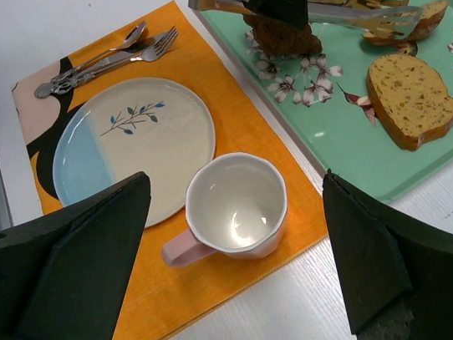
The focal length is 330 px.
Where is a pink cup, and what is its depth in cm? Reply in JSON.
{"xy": [236, 210], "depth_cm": 35.3}
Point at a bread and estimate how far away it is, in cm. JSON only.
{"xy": [415, 109], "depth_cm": 37.0}
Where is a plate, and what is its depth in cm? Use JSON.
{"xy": [150, 126], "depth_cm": 42.5}
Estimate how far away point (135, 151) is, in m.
0.412
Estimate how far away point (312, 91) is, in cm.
42.4
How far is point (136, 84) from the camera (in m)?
0.453
